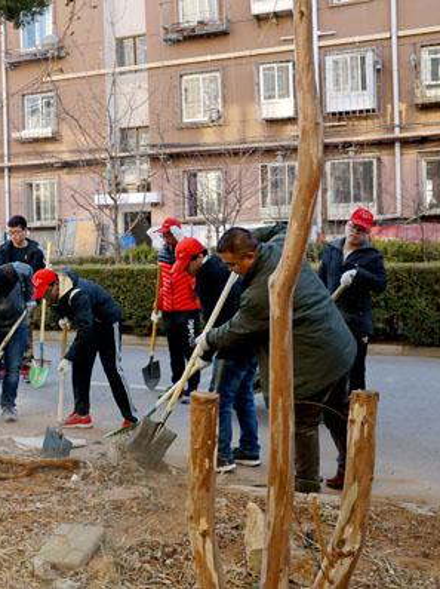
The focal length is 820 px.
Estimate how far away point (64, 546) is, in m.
3.641
